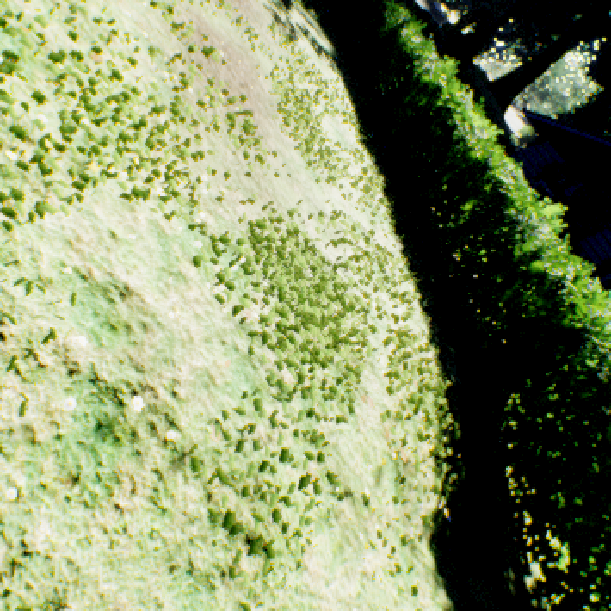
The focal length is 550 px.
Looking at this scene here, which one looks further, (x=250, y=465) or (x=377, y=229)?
(x=377, y=229)

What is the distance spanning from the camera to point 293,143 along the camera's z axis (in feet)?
28.2

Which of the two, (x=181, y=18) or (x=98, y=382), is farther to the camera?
(x=181, y=18)

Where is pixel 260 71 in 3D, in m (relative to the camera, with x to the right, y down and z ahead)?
(-0.78, -4.10, 9.38)

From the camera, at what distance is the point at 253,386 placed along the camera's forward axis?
476 cm

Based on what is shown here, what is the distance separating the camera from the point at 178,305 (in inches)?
174

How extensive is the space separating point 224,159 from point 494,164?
7269 millimetres

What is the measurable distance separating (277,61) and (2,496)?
966 centimetres

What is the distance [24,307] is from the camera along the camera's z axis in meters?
3.39

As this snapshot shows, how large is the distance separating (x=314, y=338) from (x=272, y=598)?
237 cm

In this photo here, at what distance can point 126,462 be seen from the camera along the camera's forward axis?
3.70 m

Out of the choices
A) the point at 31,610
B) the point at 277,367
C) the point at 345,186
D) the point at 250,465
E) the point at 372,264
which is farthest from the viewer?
the point at 345,186

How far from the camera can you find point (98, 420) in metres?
3.60

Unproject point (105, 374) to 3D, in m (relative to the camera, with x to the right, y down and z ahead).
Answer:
(-1.31, 0.44, 3.67)

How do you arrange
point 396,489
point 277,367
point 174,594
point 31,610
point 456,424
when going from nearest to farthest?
point 31,610
point 174,594
point 277,367
point 396,489
point 456,424

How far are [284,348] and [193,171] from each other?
2.07 meters

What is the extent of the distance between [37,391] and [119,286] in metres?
0.99

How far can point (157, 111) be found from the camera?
5.60 meters

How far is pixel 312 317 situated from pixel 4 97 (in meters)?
3.39

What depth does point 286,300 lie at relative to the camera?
5.64 m

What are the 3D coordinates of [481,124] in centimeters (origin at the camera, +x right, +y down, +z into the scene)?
(467, -484, 1436)

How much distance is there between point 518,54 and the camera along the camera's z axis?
250 feet

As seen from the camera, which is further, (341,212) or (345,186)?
(345,186)
